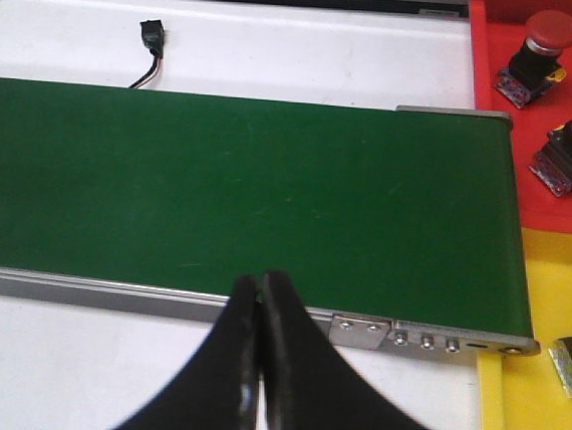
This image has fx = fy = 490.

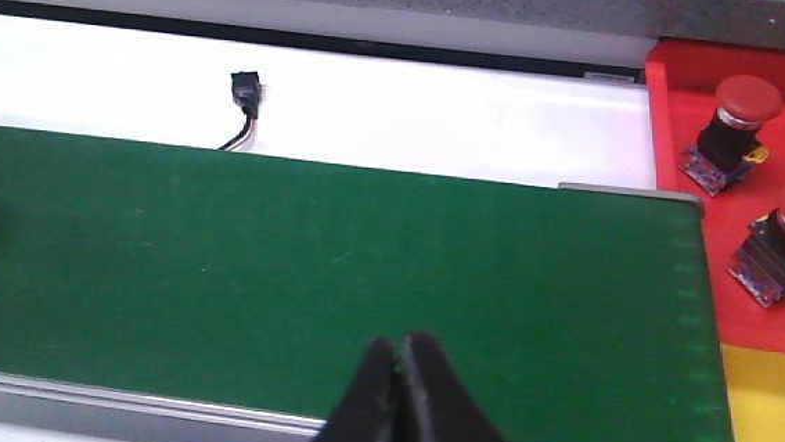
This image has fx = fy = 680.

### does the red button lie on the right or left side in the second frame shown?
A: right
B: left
A

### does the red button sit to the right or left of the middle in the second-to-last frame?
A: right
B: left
A

